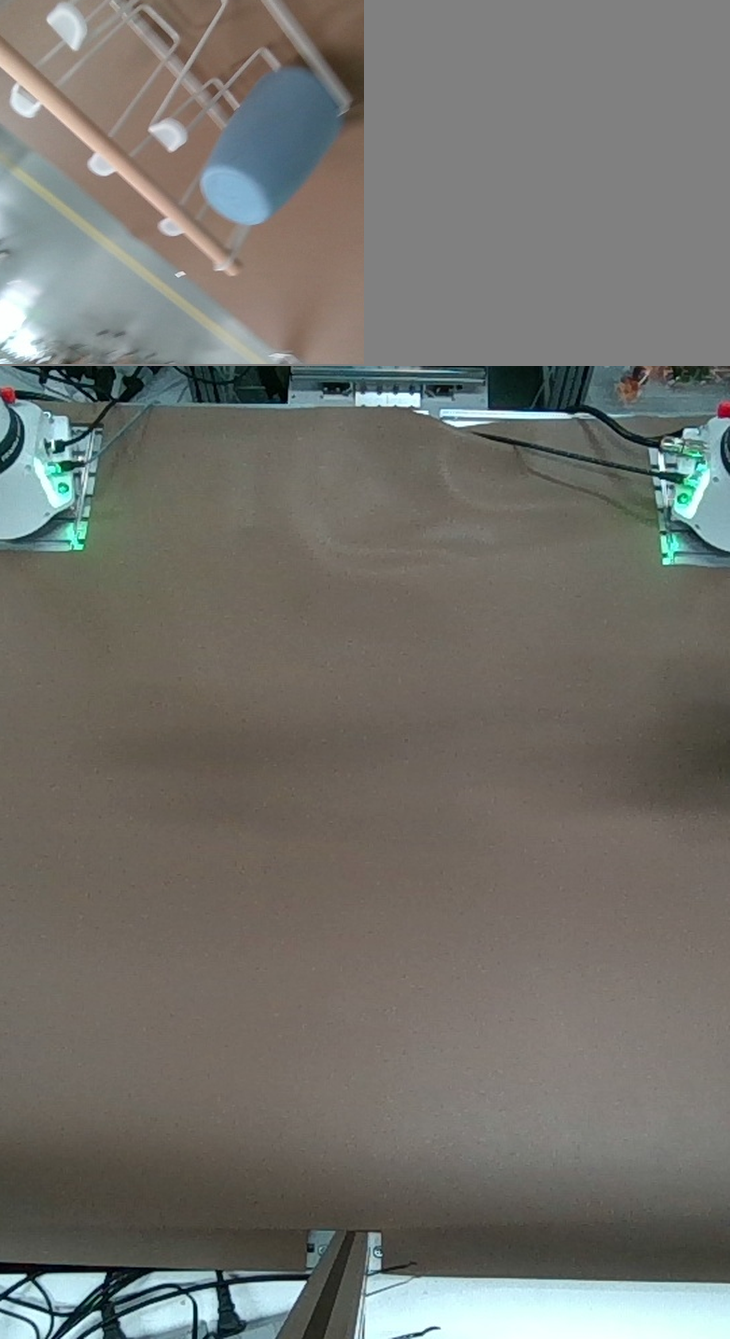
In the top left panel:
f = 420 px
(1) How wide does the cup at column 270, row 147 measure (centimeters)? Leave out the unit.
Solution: 7.2
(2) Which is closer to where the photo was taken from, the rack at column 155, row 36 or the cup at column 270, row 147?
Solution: cup
